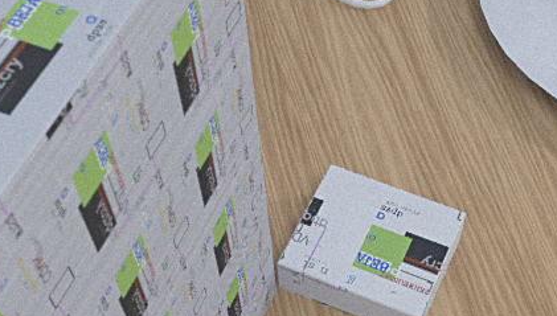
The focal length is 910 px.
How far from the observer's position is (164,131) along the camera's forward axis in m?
0.311

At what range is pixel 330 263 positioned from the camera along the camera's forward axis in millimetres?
504

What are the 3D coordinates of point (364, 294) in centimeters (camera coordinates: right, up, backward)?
(4.7, -7.4, -49.2)

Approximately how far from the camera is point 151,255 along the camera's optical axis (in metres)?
0.334

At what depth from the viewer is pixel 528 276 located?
52.7 cm

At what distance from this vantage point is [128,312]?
1.086 feet

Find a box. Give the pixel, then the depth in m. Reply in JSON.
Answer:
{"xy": [371, 251], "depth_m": 0.507}

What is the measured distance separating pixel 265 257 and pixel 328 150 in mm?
126

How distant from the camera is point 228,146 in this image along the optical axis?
375 mm

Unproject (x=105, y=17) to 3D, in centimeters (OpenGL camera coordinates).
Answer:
(-4.9, 3.9, -26.3)

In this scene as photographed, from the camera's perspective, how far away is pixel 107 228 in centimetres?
29.3

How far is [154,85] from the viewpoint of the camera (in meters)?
0.293
